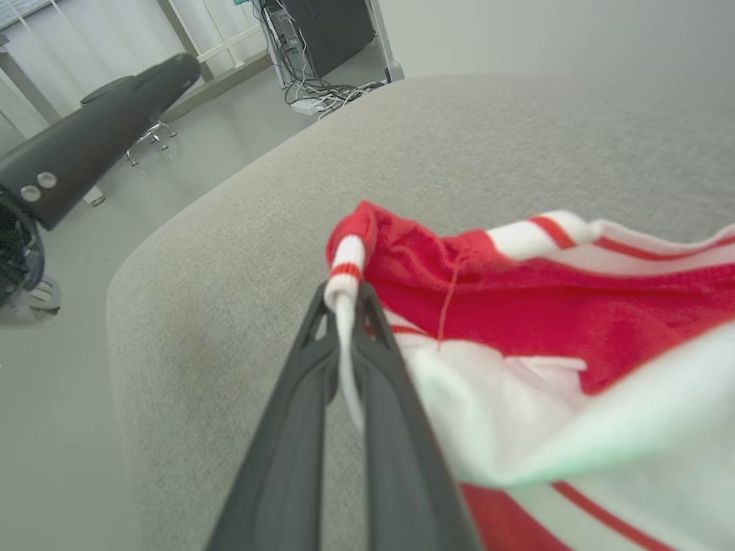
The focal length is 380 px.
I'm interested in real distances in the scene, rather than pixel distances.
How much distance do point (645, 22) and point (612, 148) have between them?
0.40 metres

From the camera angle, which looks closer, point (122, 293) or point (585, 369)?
point (585, 369)

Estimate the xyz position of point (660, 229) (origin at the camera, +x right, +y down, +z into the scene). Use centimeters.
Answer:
(14.8, -2.3, 19.3)

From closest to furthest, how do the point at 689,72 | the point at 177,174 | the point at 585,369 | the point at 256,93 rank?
1. the point at 585,369
2. the point at 689,72
3. the point at 177,174
4. the point at 256,93

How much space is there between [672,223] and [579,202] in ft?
0.15

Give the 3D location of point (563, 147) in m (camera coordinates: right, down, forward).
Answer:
(0.142, -0.094, 0.277)

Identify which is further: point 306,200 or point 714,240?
point 306,200

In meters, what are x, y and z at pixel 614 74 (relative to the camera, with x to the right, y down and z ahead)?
(0.370, -0.303, 0.564)

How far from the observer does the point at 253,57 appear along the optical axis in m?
2.76

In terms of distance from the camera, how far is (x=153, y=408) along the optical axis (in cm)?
22.4

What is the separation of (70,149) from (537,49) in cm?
73.8

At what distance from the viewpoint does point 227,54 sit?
2.69 m

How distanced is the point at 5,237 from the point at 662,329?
238mm

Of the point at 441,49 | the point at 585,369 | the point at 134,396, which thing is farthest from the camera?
the point at 441,49

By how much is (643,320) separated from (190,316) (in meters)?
0.27

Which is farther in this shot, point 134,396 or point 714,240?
point 134,396

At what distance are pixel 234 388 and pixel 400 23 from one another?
3.047 ft

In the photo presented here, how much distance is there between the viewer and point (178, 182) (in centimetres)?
163.8

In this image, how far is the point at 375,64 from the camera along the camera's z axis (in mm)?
1892

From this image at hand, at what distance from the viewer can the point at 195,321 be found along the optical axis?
26.5cm

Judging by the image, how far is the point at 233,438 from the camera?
0.19 meters

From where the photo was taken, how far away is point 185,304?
0.28m

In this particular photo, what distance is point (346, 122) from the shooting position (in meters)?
0.45
